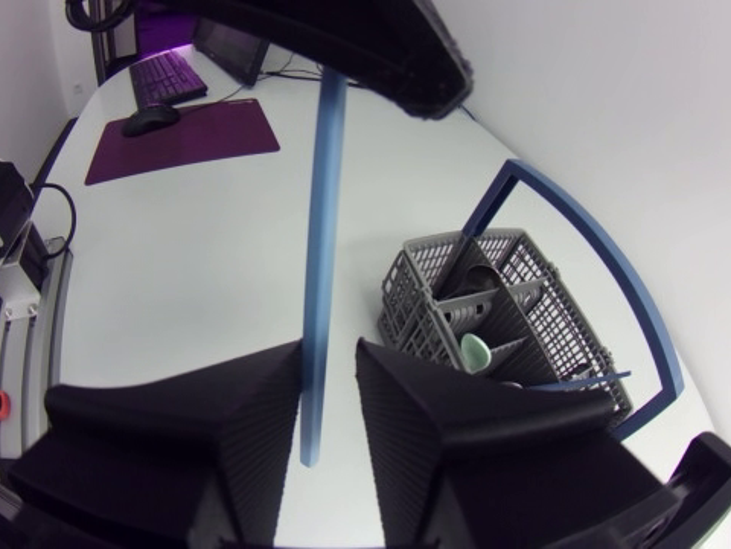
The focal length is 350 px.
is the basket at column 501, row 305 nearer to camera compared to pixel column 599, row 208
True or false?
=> True
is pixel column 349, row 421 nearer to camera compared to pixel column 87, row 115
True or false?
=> True
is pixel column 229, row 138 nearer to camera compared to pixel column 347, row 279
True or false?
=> False
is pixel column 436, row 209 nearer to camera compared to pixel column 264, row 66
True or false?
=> True
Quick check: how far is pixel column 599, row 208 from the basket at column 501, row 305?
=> Roughly 507 millimetres
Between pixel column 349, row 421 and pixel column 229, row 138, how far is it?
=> Roughly 511 millimetres
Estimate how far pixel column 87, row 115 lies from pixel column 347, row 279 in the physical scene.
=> Roughly 760 millimetres
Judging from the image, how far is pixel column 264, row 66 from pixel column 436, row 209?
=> Roughly 728 millimetres
